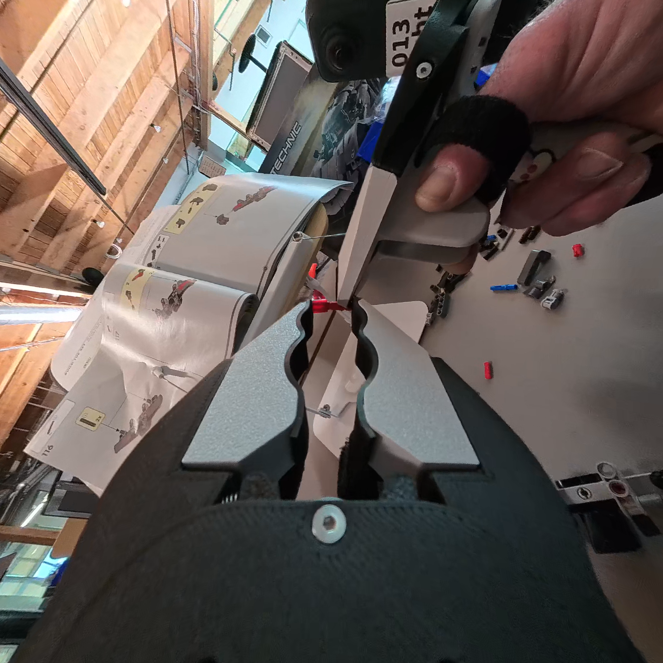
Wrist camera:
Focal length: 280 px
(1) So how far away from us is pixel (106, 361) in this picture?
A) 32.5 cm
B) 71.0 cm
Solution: A)
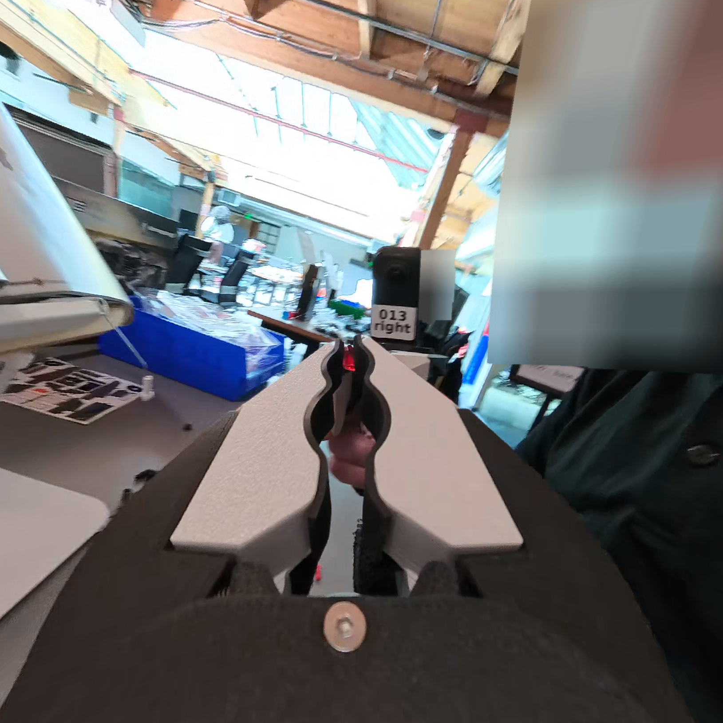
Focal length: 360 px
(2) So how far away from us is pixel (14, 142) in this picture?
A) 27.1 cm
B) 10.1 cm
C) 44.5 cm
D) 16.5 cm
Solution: A)
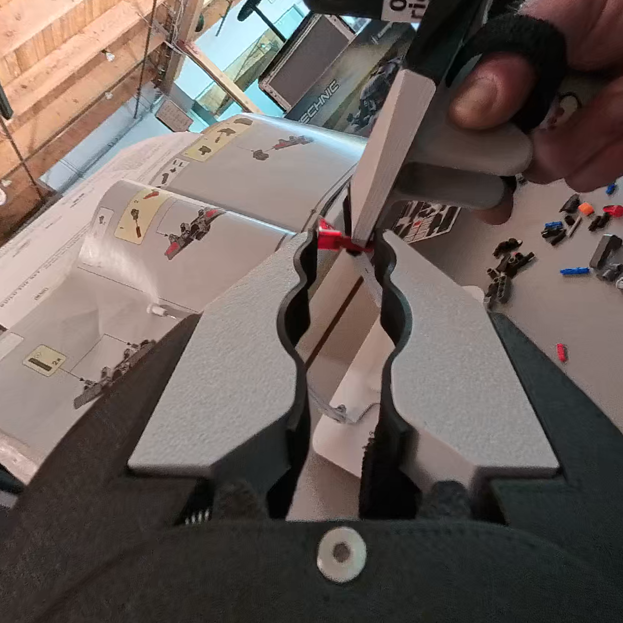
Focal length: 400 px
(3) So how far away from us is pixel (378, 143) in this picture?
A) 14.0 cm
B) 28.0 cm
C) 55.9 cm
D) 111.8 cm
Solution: A)
